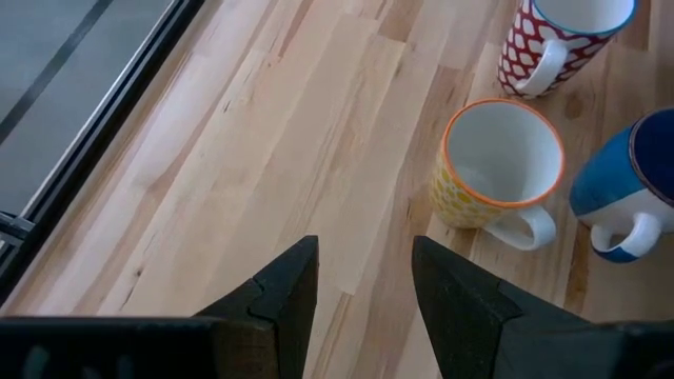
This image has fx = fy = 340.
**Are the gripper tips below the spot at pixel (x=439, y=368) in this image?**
no

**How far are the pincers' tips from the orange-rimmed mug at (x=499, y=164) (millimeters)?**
244

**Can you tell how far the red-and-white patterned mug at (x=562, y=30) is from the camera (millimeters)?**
272

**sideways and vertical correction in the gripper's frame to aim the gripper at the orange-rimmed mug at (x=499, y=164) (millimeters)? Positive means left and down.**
[-135, 26]

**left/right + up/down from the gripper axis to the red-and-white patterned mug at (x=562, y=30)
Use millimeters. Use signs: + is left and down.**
[-170, -86]

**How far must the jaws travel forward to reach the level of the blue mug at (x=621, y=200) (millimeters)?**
145

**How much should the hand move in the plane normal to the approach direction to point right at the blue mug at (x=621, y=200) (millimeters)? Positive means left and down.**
[-206, 38]

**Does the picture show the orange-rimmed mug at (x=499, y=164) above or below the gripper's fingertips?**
above

